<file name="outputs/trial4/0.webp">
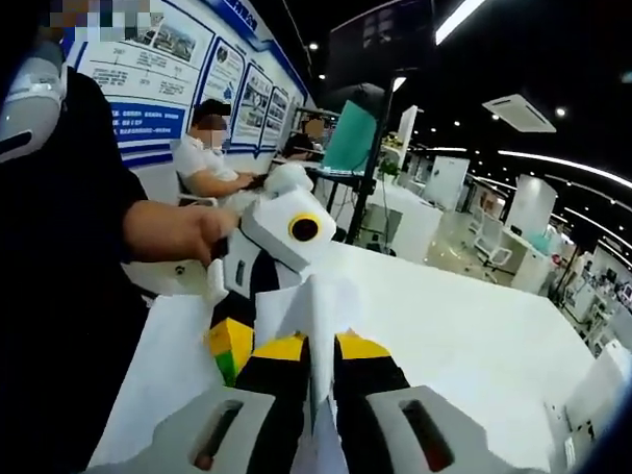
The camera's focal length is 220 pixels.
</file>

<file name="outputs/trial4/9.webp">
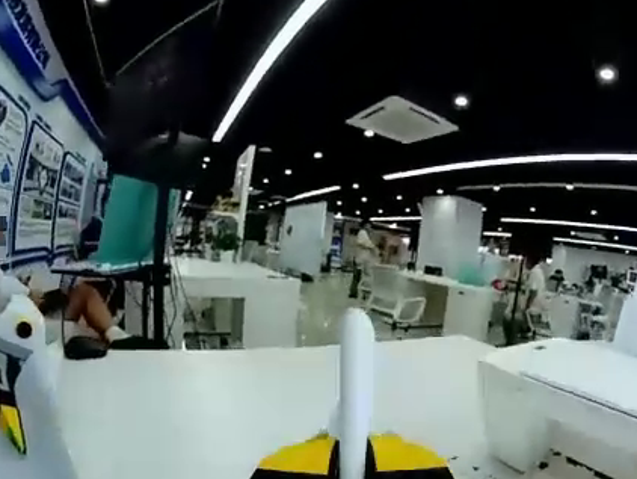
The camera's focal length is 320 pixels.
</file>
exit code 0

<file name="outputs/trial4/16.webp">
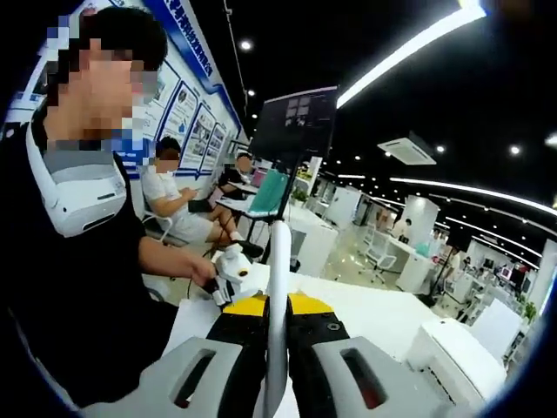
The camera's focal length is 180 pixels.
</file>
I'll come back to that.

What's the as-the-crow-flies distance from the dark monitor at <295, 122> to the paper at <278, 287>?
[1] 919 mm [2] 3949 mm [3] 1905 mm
[1] 919 mm
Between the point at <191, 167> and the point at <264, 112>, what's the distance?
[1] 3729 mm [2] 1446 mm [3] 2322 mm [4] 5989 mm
[3] 2322 mm
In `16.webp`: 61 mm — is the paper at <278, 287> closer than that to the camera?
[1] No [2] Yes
[1] No
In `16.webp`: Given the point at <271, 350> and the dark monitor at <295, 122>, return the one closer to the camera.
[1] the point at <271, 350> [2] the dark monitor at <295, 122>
[1] the point at <271, 350>
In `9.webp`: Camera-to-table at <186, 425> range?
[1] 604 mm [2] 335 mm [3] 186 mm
[2] 335 mm
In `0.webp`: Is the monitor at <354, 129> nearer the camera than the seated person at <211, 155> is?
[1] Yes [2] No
[1] Yes
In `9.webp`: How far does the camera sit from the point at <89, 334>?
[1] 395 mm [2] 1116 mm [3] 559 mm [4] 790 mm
[2] 1116 mm
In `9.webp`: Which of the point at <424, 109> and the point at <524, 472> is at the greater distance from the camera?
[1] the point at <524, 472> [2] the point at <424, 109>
[2] the point at <424, 109>
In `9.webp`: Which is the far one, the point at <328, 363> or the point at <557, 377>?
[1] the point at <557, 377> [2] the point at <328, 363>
[2] the point at <328, 363>
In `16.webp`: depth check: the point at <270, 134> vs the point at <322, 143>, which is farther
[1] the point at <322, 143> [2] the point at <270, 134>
[2] the point at <270, 134>
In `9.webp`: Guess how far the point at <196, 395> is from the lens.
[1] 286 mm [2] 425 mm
[2] 425 mm
